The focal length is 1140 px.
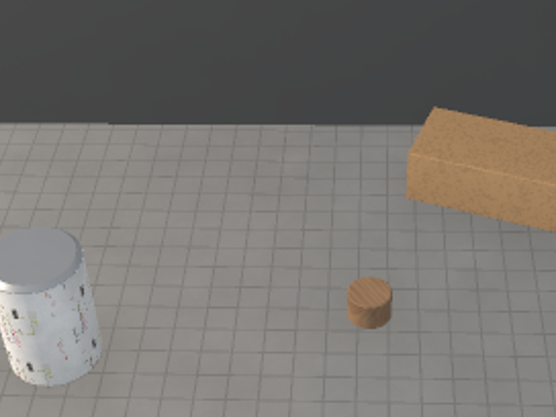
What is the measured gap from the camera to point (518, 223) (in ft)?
3.367

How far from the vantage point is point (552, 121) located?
127.5cm

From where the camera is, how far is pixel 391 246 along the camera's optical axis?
1012 mm

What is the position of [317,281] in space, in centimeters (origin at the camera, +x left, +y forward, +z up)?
(-3.4, 98.2, -6.3)

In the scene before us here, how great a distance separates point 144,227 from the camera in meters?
1.046

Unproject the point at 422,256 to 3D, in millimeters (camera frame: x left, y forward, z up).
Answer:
(-127, 1000, -42)

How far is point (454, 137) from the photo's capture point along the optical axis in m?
1.042

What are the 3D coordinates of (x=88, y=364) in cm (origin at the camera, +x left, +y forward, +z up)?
(14.9, 90.3, -12.4)

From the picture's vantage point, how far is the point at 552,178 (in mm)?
991

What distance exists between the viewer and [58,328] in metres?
0.860

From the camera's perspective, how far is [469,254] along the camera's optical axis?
99.9 cm

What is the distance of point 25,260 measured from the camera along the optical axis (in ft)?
2.800
